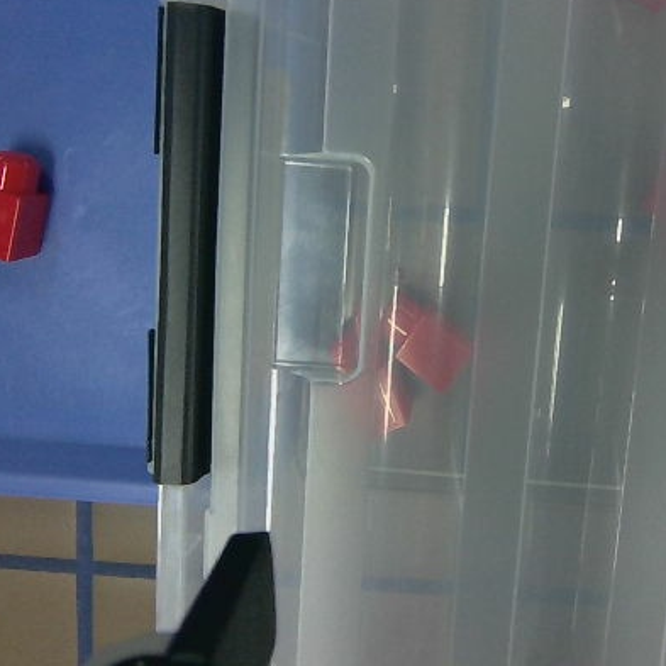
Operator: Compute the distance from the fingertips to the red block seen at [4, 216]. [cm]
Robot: 38.0
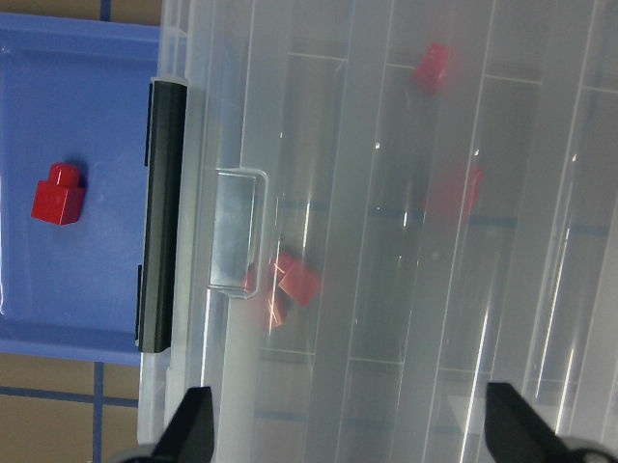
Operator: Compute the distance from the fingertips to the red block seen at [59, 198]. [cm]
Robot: 38.5
